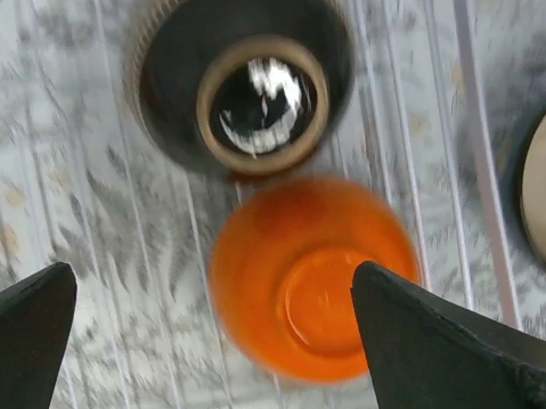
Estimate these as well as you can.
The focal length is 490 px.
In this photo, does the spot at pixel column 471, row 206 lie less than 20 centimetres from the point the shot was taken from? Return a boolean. false
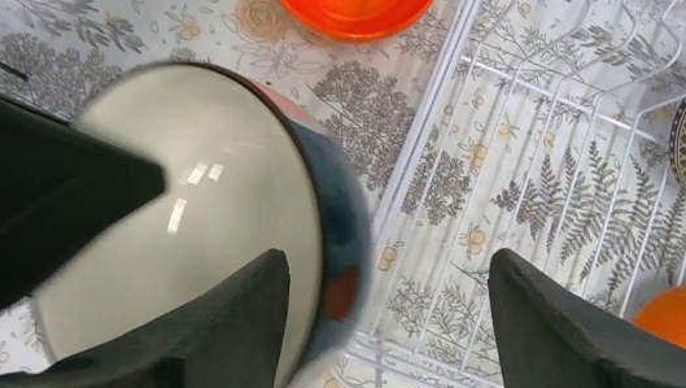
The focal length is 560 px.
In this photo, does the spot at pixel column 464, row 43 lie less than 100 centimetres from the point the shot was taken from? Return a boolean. true
